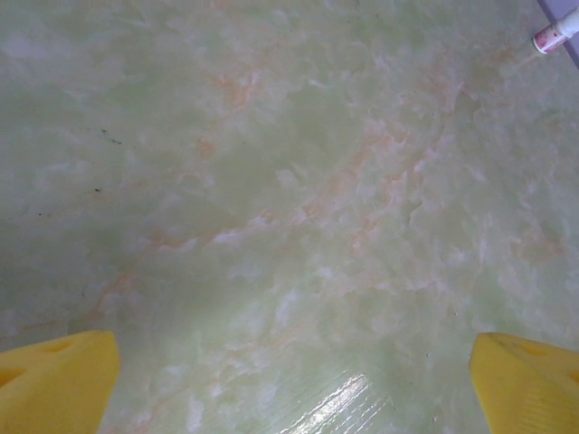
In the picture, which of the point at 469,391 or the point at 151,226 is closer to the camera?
the point at 151,226

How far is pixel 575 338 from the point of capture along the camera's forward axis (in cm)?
31.7

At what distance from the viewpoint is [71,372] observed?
76 millimetres

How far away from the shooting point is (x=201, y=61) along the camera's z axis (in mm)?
234

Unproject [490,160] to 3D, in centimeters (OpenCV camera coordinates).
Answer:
(19.5, -5.4, 34.1)

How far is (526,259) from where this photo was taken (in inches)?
12.57

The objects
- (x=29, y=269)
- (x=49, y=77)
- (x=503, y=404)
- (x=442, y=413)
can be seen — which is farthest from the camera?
(x=442, y=413)

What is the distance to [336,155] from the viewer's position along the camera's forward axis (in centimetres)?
26.1

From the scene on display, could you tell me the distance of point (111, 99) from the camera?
0.662 ft

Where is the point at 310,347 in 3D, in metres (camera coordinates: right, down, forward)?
(0.013, 0.077, 0.209)

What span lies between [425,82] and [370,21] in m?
0.076

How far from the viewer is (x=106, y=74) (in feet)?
0.671

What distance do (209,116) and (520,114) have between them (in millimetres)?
353

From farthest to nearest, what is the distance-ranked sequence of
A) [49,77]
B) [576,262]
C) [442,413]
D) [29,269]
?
[576,262], [442,413], [49,77], [29,269]

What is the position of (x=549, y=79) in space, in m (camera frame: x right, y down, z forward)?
(0.331, -0.175, 0.447)

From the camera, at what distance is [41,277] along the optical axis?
163 mm

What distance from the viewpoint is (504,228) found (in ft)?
1.047

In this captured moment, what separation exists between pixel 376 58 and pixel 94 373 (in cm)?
31.5

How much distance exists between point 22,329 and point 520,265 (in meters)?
0.360

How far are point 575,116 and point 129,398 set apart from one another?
565 mm

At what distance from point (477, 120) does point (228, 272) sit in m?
0.296

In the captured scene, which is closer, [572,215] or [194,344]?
[194,344]

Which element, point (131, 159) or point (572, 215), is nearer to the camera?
point (131, 159)
